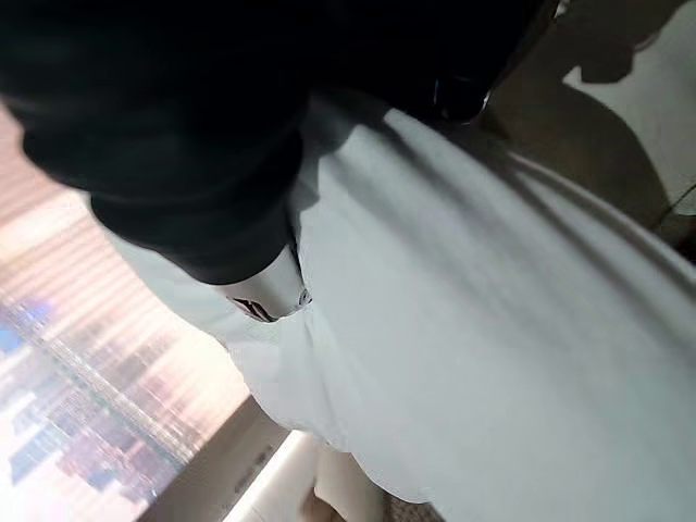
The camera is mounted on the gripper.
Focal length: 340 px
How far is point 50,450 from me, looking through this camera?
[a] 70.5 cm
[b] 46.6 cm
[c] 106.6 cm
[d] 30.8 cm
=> [c]
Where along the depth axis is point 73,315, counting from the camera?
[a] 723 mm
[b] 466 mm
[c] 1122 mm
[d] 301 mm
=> [c]
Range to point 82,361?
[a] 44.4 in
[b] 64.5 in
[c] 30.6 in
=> [a]
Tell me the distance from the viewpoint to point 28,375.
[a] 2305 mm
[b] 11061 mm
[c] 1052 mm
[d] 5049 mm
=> [c]
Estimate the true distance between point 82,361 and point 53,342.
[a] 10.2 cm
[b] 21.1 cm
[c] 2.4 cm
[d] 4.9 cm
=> [a]
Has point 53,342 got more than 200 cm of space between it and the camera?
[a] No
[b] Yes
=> [a]
